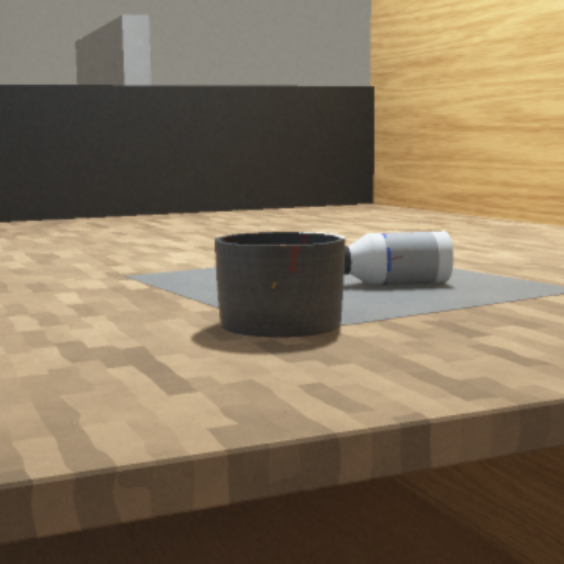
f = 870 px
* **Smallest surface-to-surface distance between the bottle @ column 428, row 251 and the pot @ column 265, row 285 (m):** 0.129 metres
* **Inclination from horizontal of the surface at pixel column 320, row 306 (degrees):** 86 deg
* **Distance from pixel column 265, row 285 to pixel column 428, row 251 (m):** 0.279 metres
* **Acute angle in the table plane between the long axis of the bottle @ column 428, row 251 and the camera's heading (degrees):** 80 deg
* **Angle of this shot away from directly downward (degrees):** 81 deg
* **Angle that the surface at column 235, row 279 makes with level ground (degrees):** 87 deg
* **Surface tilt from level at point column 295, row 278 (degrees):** 88 deg
